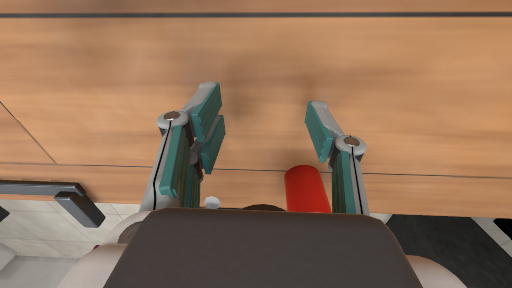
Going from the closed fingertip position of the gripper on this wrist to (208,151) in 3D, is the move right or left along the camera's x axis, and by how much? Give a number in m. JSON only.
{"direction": "left", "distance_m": 0.035}

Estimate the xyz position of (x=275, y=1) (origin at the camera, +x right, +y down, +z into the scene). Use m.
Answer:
(0.012, -0.087, 0.115)

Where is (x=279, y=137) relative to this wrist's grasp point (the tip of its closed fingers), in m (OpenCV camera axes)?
(0.017, 0.010, 0.045)

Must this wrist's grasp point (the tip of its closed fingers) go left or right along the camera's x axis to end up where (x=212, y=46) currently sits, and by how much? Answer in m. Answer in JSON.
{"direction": "left", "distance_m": 0.036}

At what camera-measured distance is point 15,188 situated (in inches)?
9.17

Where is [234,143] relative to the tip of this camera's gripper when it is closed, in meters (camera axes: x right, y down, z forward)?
(-0.027, 0.015, 0.052)

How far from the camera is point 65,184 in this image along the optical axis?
22.8 centimetres

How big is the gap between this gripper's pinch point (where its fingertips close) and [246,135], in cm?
4.9

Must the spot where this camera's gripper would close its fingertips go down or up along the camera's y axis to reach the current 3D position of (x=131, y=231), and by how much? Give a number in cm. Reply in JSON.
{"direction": "down", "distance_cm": 3.7}

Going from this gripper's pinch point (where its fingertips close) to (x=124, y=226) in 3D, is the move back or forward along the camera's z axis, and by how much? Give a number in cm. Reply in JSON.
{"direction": "back", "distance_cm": 8.5}

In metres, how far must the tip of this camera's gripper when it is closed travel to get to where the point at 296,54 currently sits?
0.05

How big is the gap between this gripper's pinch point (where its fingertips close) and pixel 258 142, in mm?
52

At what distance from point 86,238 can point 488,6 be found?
304.7cm

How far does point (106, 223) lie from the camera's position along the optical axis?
1.86 m

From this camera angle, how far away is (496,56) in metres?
0.13

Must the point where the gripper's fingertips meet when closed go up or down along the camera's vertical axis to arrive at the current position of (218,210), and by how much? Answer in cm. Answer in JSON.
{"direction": "down", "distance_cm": 2.4}

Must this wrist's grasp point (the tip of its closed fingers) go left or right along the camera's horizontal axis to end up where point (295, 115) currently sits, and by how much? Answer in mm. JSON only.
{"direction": "right", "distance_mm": 29}

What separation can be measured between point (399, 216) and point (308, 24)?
6.056 ft

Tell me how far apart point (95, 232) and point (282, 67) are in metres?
2.72

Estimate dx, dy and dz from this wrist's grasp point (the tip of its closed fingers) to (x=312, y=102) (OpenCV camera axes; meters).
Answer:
(0.035, -0.014, 0.002)
